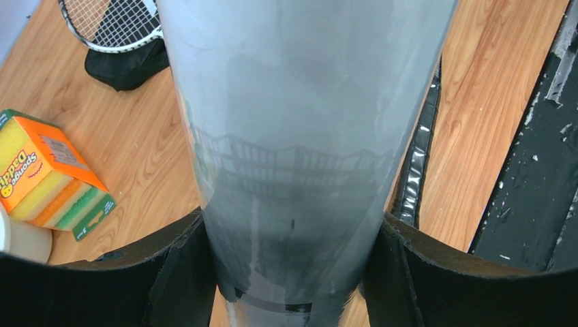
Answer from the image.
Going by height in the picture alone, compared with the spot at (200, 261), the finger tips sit higher.
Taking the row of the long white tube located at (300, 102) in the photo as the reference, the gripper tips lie below it.
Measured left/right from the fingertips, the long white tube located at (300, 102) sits 0.003 m right.
